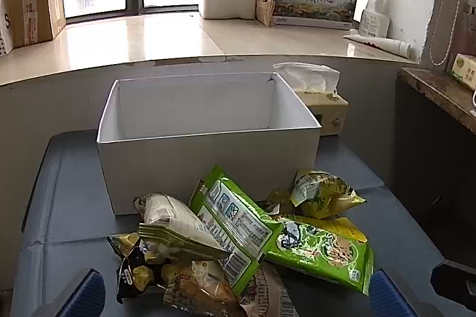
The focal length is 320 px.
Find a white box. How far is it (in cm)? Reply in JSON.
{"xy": [157, 128], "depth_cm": 57.3}
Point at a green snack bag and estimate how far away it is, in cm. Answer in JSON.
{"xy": [232, 217], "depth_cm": 32.5}
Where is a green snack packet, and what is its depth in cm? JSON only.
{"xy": [333, 257], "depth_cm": 31.7}
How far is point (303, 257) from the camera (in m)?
0.313
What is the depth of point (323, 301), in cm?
34.4
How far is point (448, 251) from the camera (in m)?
1.136
